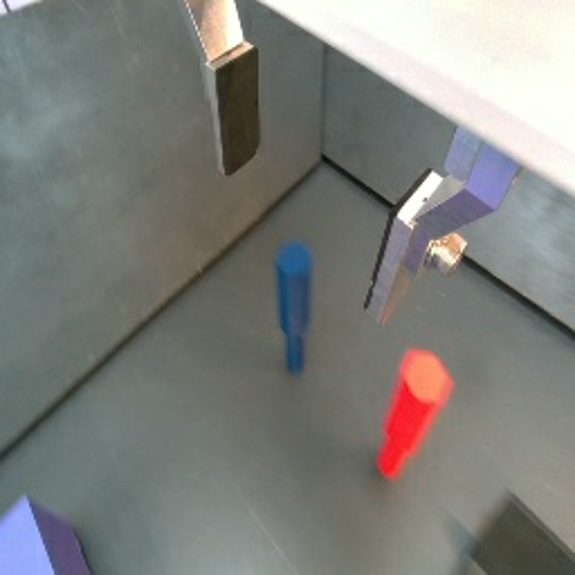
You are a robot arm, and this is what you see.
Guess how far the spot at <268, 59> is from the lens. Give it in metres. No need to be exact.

The camera sees the spot at <268, 59> at a depth of 0.38 metres.

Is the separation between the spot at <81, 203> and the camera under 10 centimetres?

No

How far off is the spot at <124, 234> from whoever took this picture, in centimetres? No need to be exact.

From the lens, the spot at <124, 234> is about 31 centimetres away.

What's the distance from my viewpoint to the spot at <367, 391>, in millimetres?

From the viewpoint of this photo, the spot at <367, 391> is 283 millimetres away.

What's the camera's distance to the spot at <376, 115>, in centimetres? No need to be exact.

The spot at <376, 115> is at a depth of 39 centimetres.

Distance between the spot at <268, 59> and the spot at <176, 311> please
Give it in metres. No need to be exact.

The Euclidean distance from the spot at <268, 59> to the spot at <176, 311> measures 0.22 metres.

